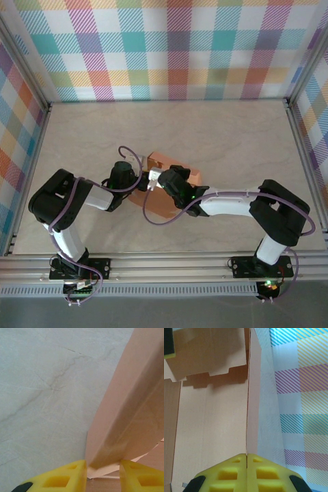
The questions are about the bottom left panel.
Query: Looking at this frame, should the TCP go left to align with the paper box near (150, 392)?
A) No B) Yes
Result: A)
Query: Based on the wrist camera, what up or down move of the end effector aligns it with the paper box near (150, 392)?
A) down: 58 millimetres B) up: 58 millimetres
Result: B)
